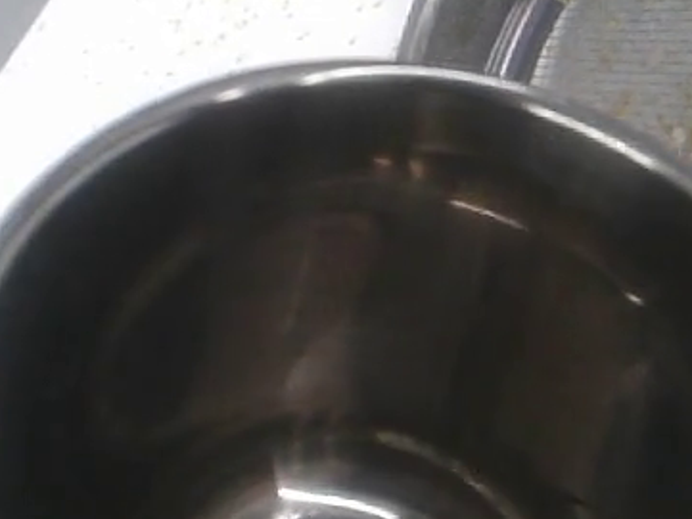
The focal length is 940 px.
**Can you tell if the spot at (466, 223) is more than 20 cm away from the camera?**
No.

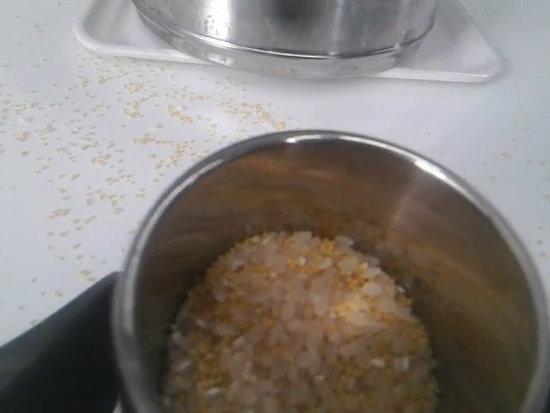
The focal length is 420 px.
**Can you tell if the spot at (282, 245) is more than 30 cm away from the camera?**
No.

